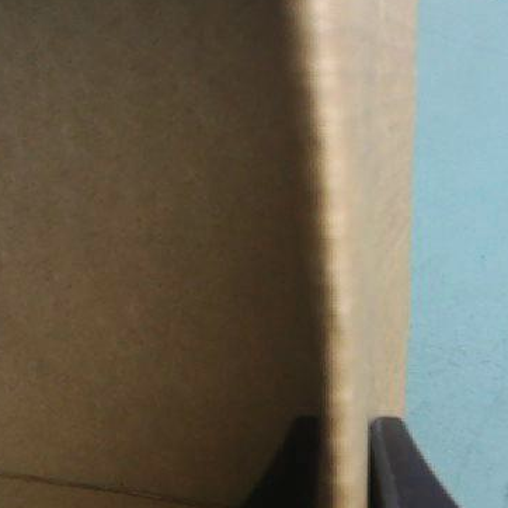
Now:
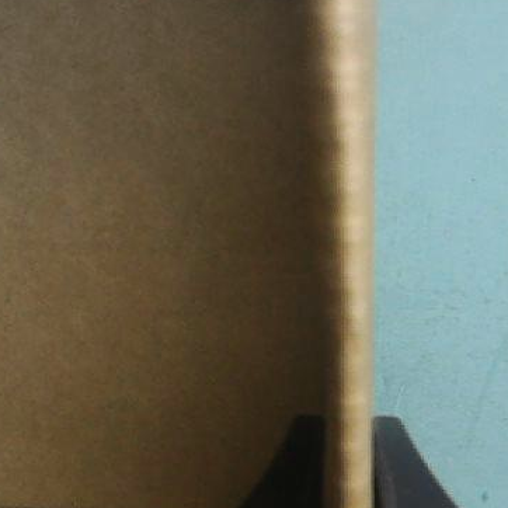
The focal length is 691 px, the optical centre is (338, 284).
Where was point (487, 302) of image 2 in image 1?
[484, 363]
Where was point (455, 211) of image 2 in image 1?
[464, 281]
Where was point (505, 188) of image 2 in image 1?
out of view
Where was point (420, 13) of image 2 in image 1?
[451, 112]
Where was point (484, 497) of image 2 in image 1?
out of view
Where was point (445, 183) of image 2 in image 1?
[458, 256]
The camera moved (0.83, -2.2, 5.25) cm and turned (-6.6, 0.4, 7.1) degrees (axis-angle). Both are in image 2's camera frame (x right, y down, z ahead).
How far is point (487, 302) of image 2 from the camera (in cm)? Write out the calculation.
In image 1: (484, 363)
Lens distortion: small
Corrected for the turn = (484, 363) rotated by (6.6, -0.4, -7.1) degrees = (482, 265)
Shift in y = 265 - 302 = -37 px
Pixels from centre = 265 - 284 = -19 px
Depth = (focal length * move down - pixels from centre * move ahead) / shift = (691 * (-2.2) - (-19) * 5.25) / (-37) = (-1520.2 - (-99.75)) / (-37) = -1420.45 / (-37) = 38.4 cm
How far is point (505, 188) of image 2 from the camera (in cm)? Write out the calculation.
In image 1: out of view, so can't triangulate
Estimated depth ~ 39.4 cm
